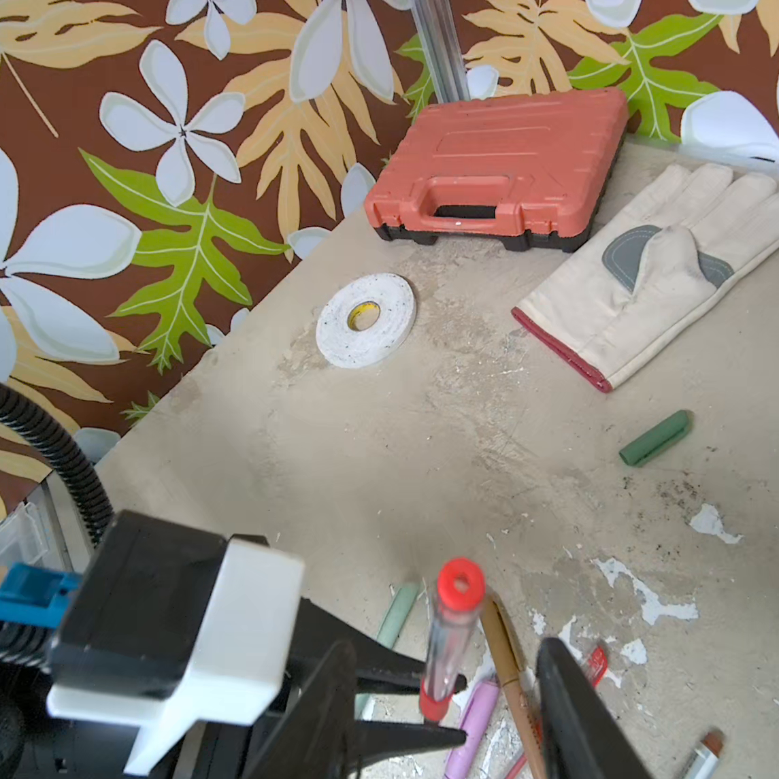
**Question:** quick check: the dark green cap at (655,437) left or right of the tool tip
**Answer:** right

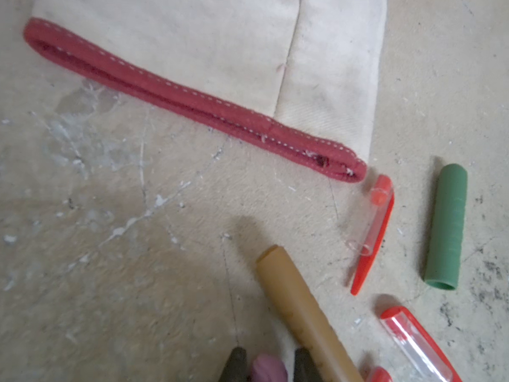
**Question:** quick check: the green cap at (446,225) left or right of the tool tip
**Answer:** right

